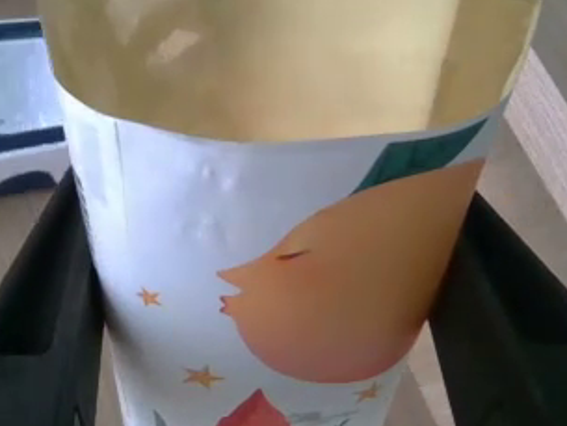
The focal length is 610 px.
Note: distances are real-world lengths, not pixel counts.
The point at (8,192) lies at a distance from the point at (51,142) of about 0.05 m.
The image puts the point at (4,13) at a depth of 0.43 m.
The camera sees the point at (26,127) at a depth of 0.34 m.
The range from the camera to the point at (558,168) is 0.28 m.
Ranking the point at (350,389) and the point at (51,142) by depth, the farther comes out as the point at (51,142).
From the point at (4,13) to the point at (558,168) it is 0.39 m.
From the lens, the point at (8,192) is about 0.37 m away.
